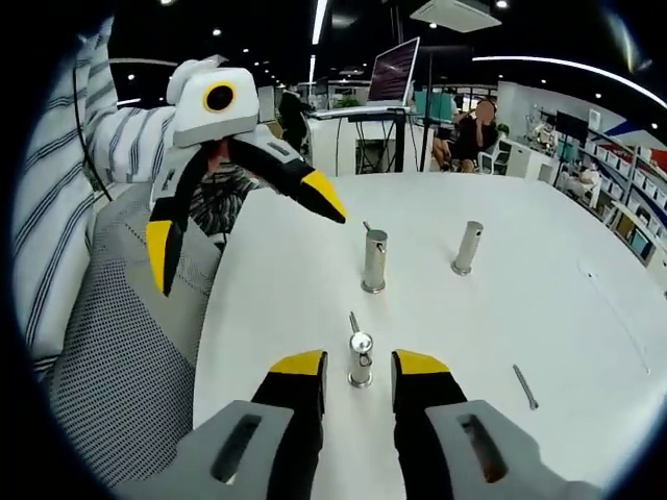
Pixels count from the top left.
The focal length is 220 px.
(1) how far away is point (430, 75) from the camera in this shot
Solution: 124.3 centimetres.
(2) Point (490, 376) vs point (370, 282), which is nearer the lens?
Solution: Point (490, 376).
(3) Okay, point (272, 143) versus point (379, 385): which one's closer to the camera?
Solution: Point (379, 385).
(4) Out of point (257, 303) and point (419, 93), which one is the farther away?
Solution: Point (419, 93).
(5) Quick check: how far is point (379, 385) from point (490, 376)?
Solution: 9.8 centimetres.
